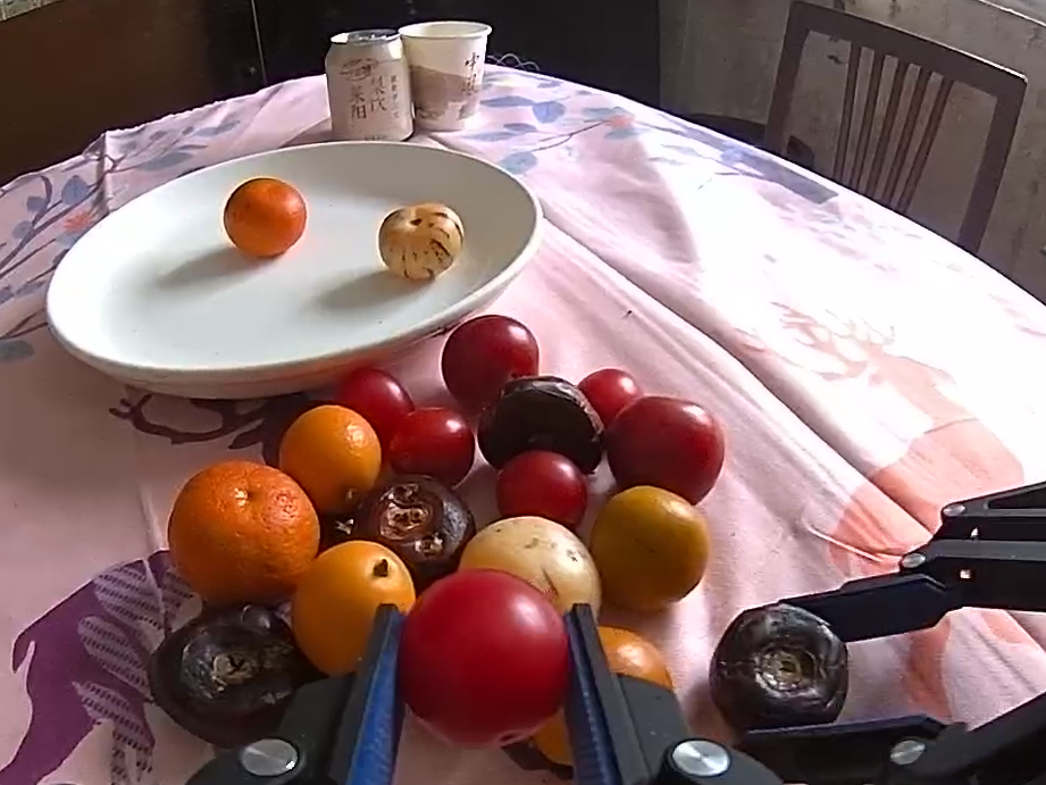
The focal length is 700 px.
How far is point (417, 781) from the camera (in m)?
0.17
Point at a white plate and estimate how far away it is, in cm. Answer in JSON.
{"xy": [173, 307], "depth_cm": 32.8}
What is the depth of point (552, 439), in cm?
22.9
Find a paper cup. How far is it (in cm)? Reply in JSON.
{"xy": [444, 73], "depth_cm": 48.3}
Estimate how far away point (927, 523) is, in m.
0.23
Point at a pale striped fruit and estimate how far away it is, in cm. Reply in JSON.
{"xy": [419, 240], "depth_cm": 31.3}
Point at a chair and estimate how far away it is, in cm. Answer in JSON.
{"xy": [887, 115], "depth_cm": 75.2}
